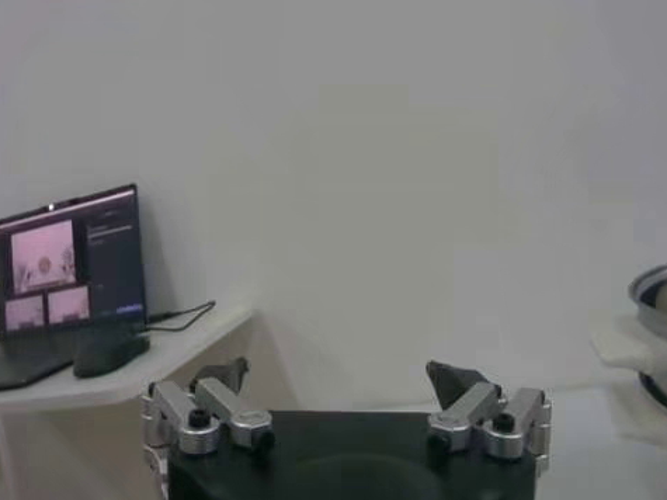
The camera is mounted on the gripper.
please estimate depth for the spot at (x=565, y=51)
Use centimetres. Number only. 66.6
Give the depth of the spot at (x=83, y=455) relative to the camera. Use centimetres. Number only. 91.6
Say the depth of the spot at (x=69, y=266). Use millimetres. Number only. 866
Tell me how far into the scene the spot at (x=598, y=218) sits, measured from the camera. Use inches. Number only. 26.3
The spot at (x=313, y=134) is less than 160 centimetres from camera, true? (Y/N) Y
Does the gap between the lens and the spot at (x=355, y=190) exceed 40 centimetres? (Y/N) Y
